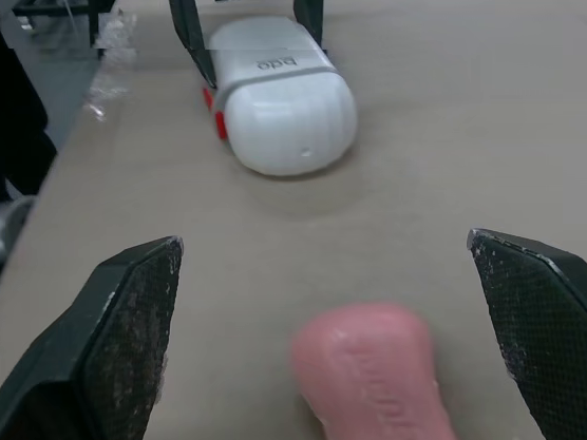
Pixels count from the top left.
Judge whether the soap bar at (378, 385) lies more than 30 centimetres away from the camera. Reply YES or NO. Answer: NO
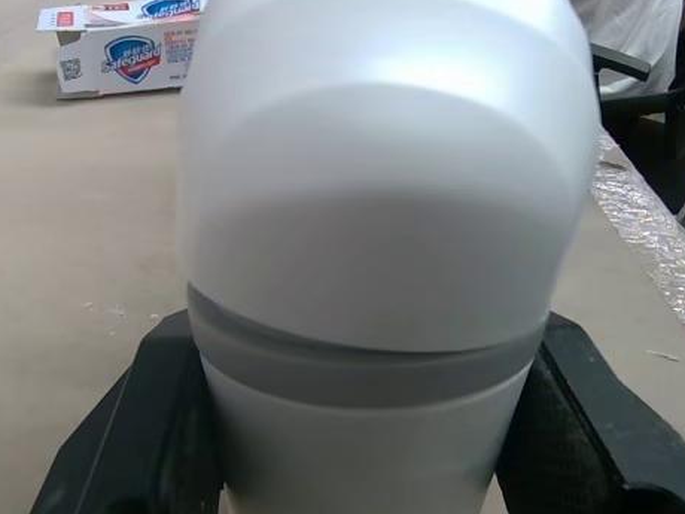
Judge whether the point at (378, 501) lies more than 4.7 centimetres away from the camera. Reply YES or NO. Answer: YES
